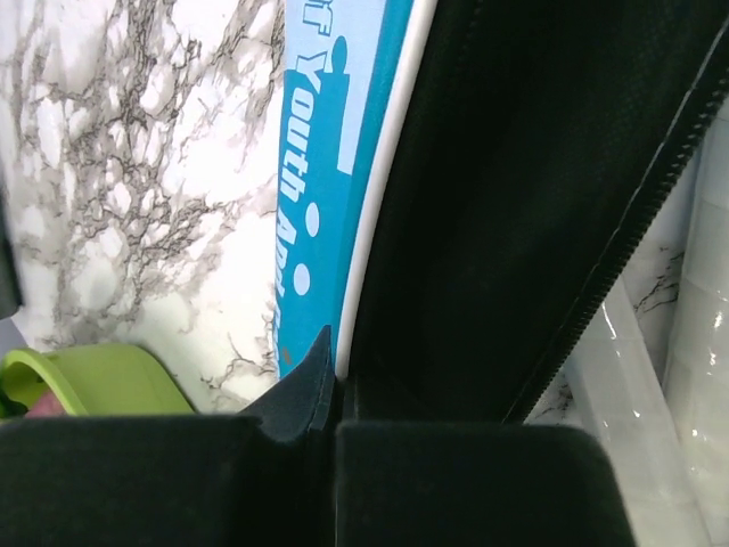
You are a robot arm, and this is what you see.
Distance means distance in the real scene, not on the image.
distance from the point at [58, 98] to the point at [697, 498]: 0.44 m
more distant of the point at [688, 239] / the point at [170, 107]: the point at [170, 107]
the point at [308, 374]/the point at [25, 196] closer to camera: the point at [308, 374]
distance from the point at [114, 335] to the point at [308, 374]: 0.35 m
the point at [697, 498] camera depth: 0.14 m
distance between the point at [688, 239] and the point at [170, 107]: 0.28 m
